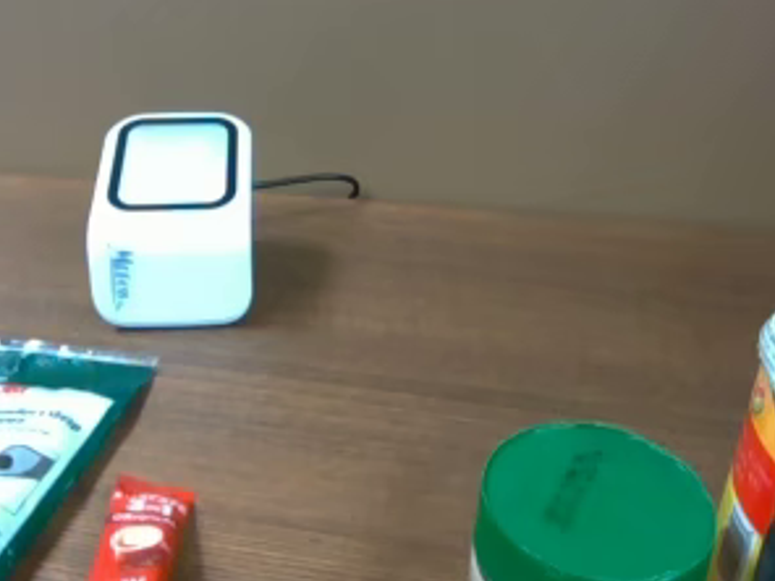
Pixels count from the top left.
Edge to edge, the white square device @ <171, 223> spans 8.8 centimeters.
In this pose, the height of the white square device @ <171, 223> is 8.2 centimeters.
